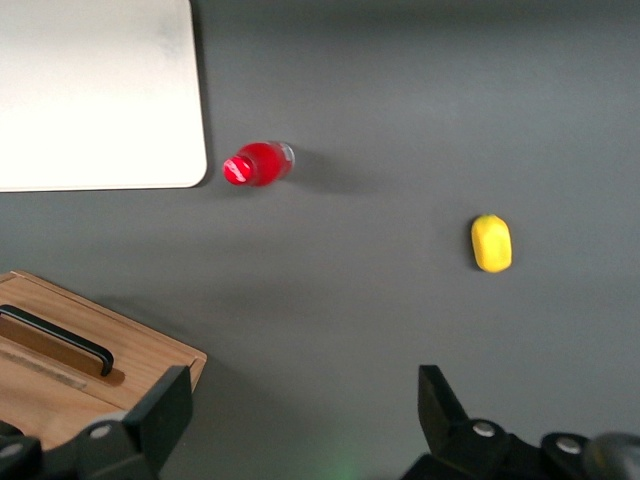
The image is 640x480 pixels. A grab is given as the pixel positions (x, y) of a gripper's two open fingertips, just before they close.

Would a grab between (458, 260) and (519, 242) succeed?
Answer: Yes

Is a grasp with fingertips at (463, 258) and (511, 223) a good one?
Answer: Yes

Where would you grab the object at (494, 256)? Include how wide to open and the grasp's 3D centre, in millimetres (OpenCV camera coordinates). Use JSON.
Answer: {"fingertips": [[459, 247], [516, 237]], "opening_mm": 79, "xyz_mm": [228, 3, 538]}

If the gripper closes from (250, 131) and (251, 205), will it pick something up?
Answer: Yes

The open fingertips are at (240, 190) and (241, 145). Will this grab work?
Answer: Yes

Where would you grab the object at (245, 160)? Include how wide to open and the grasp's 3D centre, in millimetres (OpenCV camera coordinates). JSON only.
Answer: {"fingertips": [[243, 142], [260, 192]], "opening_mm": 53, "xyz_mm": [-75, -74, 395]}

